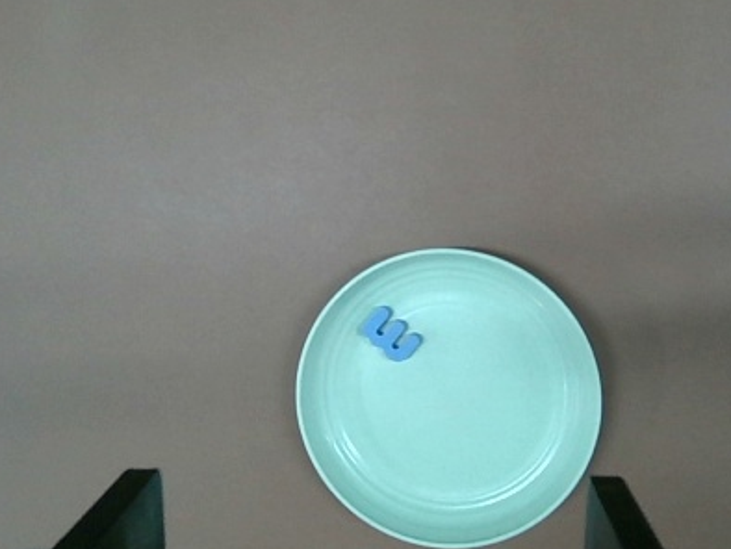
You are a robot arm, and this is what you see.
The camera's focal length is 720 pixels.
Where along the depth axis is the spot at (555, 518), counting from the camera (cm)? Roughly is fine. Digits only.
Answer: 50
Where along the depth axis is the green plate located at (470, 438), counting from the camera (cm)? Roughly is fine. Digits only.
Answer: 49
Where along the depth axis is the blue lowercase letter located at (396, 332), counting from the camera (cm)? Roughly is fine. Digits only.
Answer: 49
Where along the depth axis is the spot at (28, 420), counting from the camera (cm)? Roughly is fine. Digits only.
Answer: 56
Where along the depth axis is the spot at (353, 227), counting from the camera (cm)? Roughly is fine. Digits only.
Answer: 50
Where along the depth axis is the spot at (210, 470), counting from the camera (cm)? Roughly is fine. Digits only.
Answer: 54
